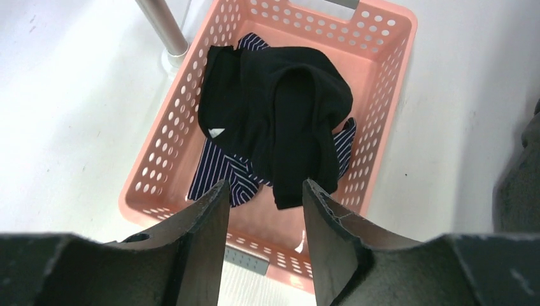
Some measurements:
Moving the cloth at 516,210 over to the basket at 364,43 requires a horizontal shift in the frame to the left.
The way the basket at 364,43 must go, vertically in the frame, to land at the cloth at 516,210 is down.
